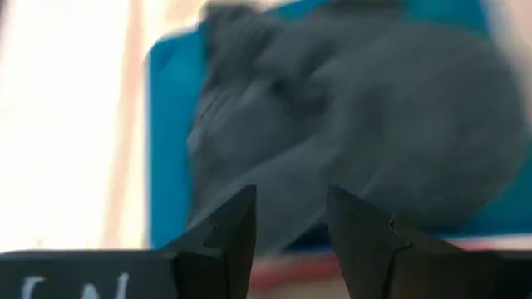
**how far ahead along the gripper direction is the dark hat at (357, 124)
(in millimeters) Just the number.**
50

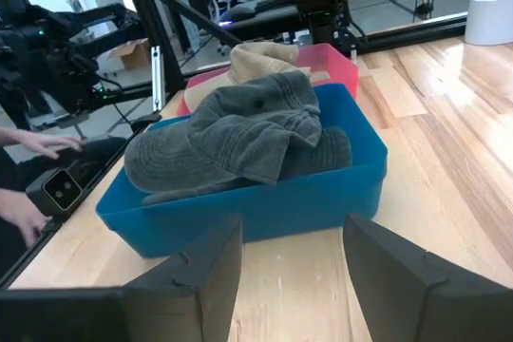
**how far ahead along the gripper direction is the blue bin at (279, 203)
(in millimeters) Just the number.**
128

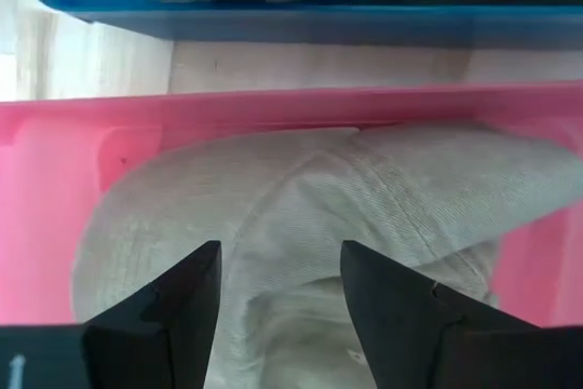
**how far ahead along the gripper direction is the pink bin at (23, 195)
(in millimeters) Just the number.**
49

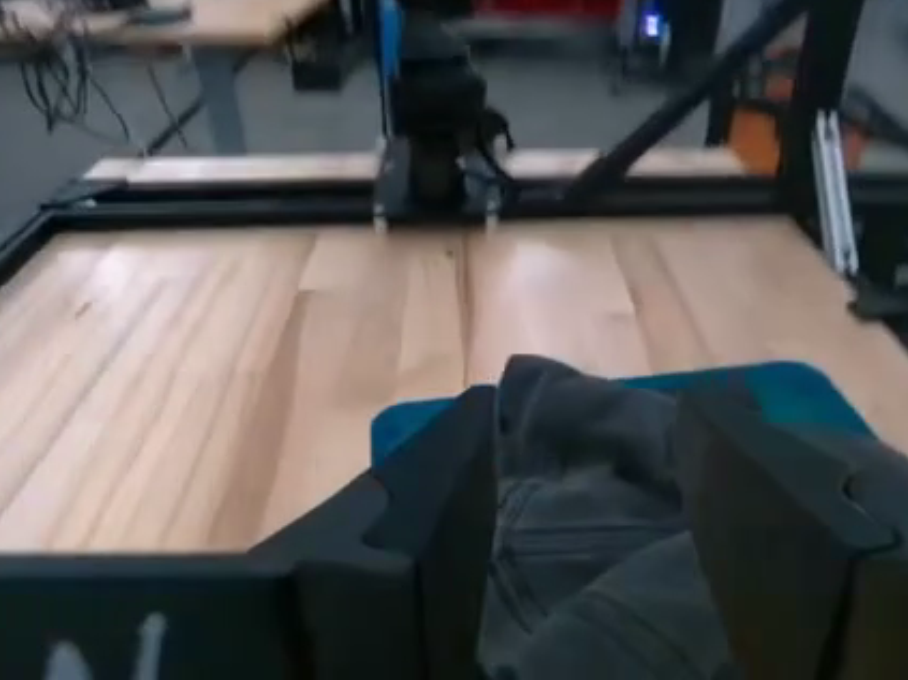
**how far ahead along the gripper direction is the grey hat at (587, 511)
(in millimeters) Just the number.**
158

